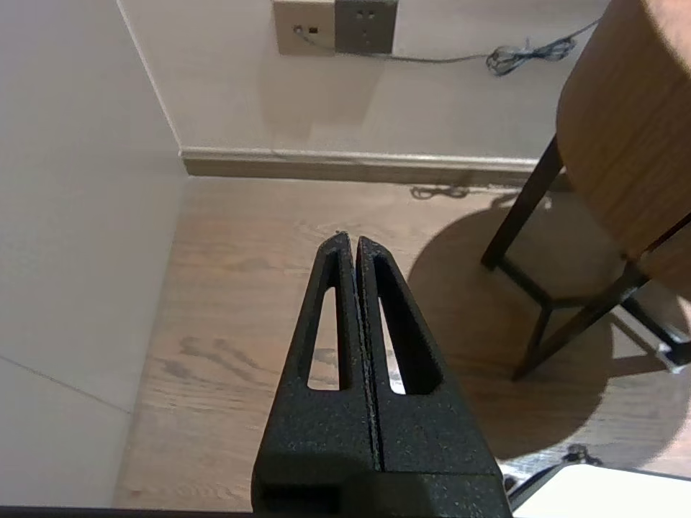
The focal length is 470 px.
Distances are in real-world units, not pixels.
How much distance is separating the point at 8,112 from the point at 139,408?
472 millimetres

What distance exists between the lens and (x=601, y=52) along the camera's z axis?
40.6cm

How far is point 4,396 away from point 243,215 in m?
0.522

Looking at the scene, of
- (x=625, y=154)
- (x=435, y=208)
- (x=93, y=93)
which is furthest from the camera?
(x=435, y=208)

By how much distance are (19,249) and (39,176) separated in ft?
0.271

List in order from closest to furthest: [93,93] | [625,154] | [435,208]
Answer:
[625,154], [93,93], [435,208]

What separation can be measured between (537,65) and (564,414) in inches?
20.85

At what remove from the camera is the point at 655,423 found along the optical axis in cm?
74.9

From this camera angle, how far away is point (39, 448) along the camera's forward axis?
1.644 ft

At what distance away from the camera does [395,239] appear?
2.911ft

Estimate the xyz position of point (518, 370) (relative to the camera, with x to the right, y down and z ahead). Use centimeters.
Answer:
(27.0, 17.6, 75.8)

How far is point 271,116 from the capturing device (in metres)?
0.814

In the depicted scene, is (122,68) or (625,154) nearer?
(625,154)

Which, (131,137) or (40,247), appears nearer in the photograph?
(40,247)

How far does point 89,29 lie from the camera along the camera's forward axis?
0.566m

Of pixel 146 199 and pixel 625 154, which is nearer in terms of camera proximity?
pixel 625 154

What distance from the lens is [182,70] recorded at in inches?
28.79

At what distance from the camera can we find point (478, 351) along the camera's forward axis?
2.590 feet

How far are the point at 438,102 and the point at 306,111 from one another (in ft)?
0.713

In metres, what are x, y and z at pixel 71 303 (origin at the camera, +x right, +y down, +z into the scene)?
(-0.333, 0.054, 0.551)

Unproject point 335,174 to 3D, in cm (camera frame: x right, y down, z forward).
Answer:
(-2.1, -16.5, 93.0)

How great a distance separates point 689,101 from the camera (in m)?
0.328

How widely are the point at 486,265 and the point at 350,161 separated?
1.033 ft
